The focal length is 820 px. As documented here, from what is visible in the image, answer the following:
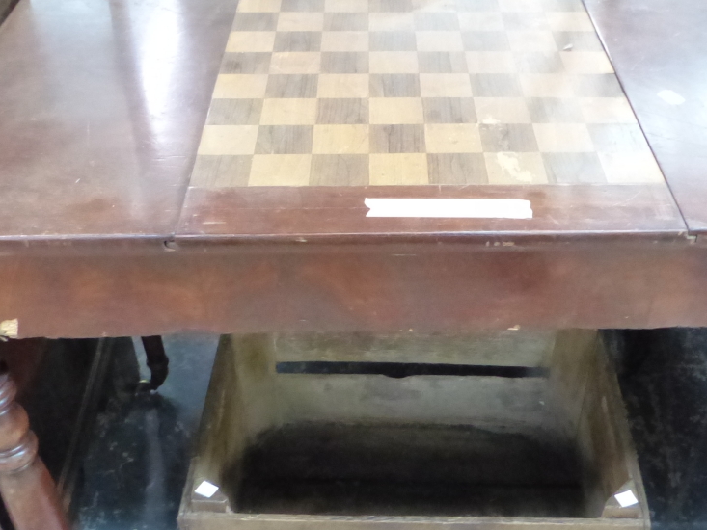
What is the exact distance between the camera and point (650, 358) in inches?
61.9

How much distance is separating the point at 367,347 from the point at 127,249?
70 cm

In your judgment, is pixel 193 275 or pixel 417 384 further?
pixel 417 384

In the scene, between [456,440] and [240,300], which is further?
[456,440]

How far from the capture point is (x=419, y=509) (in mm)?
1233

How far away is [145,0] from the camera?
3.46 ft

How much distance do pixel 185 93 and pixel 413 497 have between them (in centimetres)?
71

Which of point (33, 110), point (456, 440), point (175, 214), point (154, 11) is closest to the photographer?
point (175, 214)

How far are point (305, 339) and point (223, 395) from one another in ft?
0.67

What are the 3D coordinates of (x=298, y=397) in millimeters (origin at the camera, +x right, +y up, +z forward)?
(-87, -214, 1330)

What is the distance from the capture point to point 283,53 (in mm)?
939

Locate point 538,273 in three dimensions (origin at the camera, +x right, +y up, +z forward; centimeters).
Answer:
(17, -1, 72)

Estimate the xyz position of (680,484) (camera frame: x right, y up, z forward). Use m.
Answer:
(0.55, -0.37, 1.34)

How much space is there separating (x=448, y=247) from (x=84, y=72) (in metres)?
0.47

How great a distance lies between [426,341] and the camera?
1326mm

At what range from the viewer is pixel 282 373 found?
1320mm

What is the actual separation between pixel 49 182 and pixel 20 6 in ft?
1.34

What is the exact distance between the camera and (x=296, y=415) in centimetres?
134

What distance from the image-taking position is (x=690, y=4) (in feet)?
3.34

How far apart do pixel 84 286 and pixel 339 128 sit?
28cm

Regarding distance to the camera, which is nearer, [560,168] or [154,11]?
[560,168]

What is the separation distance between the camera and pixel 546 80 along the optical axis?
2.86 feet

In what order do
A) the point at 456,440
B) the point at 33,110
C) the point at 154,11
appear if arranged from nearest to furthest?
the point at 33,110 < the point at 154,11 < the point at 456,440
